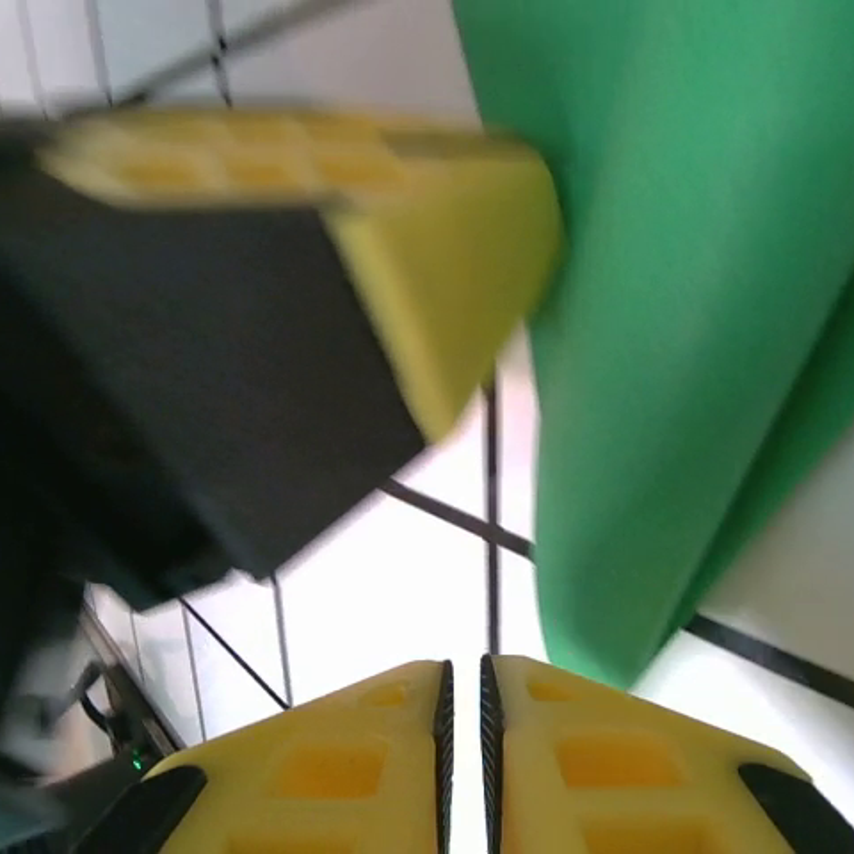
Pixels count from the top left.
Operator: Distance the end effector must still advance to draw level with the green paper at <728, 143>?
Robot: Roughly 0.012 metres ahead of the tips.
Operator: You're trying to reach the green paper at <728, 143>. Move left or right?
Robot: That's right.
Operator: Up or down from the gripper's aim in the wrist cam: how far to the green paper at <728, 143>?
Robot: Moving 0.067 metres up aligns it.
